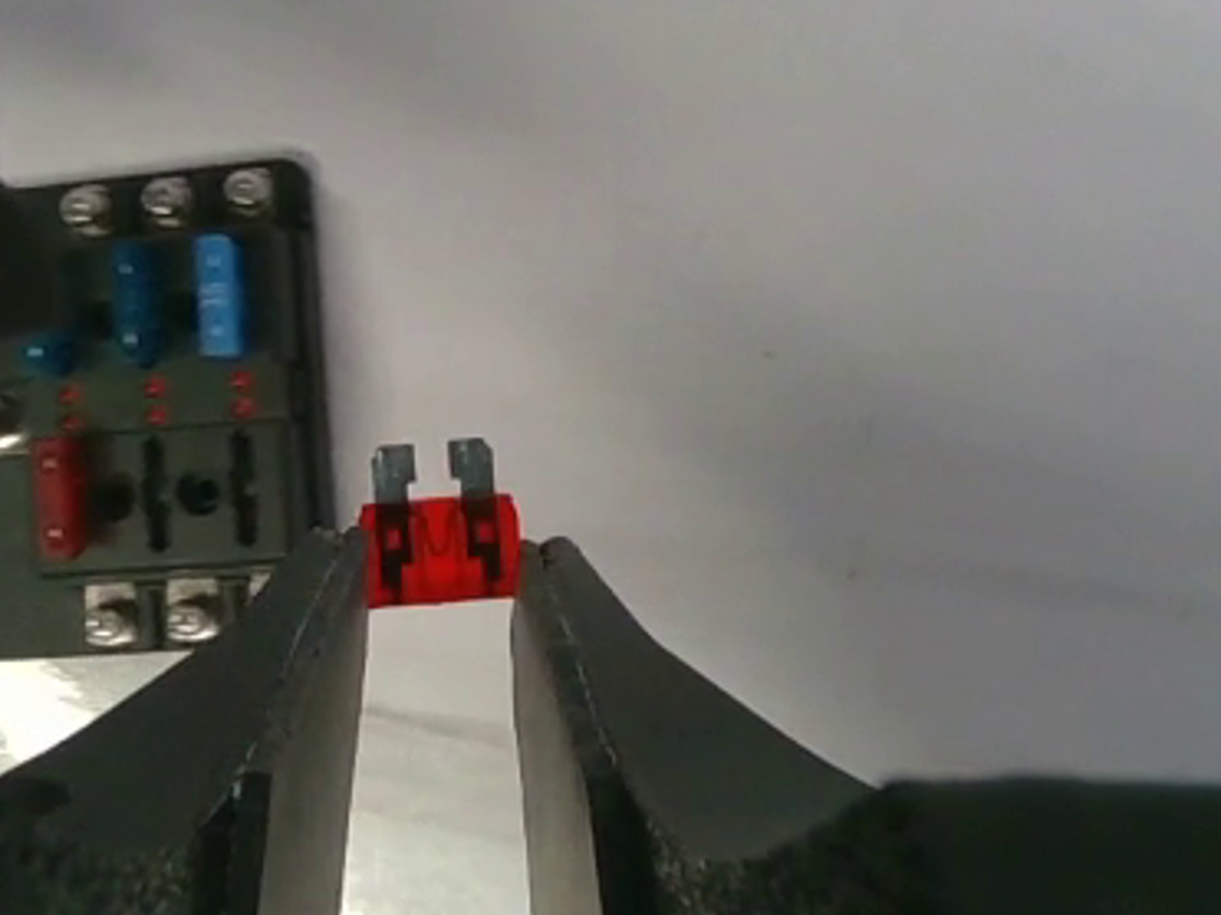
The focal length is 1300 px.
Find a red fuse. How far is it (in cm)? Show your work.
Position in the image: (54, 462)
Edge pixels: (57, 438), (65, 556)
Apparent span = √((65 - 57)² + (556 - 438)²) = 118 px
True span ≈ 1.9 cm
Depth = focal length · true span / apparent span = 1300 · 1.9 / 118 = 20.9 cm
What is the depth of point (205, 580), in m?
0.22
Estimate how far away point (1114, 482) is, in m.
0.21
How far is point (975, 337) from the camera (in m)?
0.21
